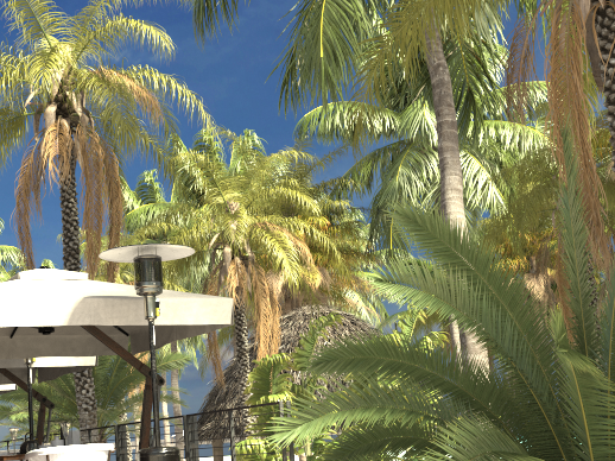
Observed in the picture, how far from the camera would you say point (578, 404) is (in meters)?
7.35

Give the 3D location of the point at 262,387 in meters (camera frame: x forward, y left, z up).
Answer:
(17.09, 0.73, -2.58)

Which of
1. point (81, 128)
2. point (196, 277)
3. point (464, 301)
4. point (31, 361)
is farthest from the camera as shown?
point (196, 277)

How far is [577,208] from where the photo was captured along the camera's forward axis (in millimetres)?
8192

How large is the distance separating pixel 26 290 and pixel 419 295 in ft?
9.81

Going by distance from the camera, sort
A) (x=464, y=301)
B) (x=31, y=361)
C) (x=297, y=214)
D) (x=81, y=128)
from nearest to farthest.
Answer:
1. (x=464, y=301)
2. (x=31, y=361)
3. (x=81, y=128)
4. (x=297, y=214)

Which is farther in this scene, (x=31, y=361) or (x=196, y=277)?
(x=196, y=277)

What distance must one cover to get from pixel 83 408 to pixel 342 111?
14.3 metres

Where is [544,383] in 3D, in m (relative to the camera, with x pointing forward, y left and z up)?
(8.26, -1.86, -1.20)

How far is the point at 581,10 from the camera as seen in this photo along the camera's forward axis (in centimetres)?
1053

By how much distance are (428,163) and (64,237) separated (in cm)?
1284

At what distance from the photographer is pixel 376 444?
30.4ft

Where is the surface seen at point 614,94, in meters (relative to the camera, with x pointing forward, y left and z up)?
(10.59, -3.03, 1.33)

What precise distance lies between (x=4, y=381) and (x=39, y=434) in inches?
55.8

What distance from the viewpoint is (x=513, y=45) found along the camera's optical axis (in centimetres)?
1148

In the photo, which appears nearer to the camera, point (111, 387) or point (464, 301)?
point (464, 301)

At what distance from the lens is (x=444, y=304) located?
24.6ft

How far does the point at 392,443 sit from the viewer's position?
914cm

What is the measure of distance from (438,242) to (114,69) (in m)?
16.0

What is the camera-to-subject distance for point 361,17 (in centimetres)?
1556

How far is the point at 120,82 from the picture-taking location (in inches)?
874

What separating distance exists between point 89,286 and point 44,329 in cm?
68

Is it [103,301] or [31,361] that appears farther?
[31,361]
